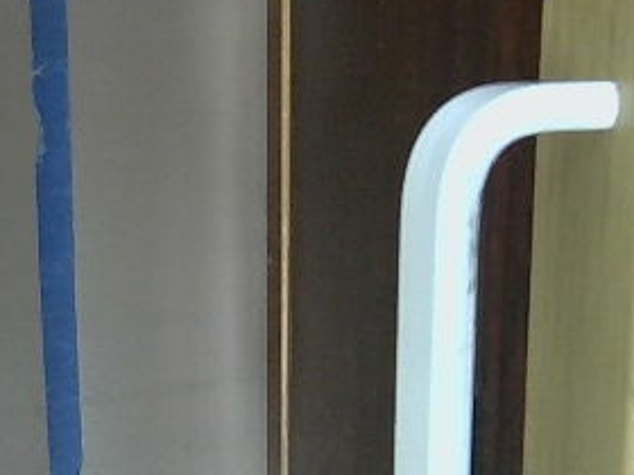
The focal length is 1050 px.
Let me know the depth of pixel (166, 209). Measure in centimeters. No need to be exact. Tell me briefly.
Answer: 31 centimeters or so.
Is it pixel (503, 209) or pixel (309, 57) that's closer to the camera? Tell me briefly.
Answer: Should be pixel (503, 209).
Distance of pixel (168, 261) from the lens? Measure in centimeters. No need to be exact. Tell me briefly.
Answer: It's 31 centimeters away.
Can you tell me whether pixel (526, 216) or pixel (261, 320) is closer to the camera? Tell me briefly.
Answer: That's pixel (526, 216).
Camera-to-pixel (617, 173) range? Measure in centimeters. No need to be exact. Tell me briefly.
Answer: I'd say 17 centimeters.
